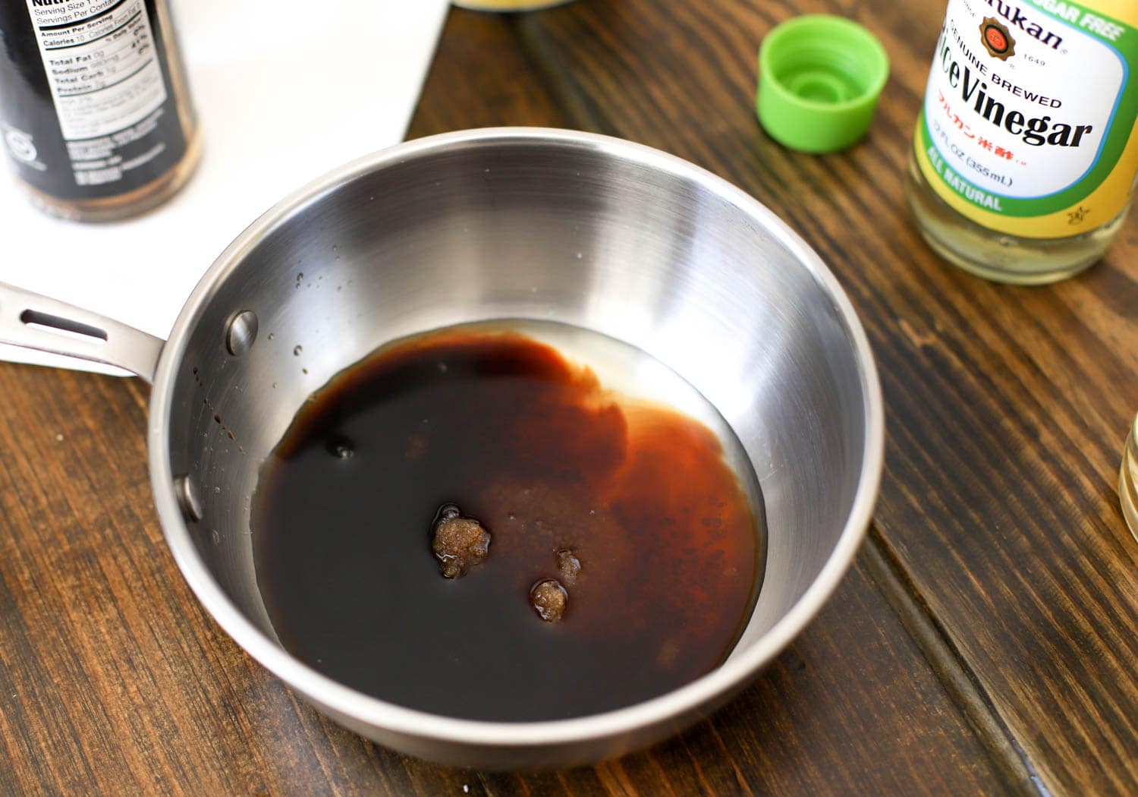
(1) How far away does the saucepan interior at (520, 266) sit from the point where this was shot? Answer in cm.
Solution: I'd estimate 45.1 centimeters.
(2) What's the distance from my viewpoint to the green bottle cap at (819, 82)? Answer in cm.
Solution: Maybe 49.4 centimeters.
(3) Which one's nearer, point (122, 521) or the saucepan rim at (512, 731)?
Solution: the saucepan rim at (512, 731)
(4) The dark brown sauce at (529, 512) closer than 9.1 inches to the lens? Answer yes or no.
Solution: No.
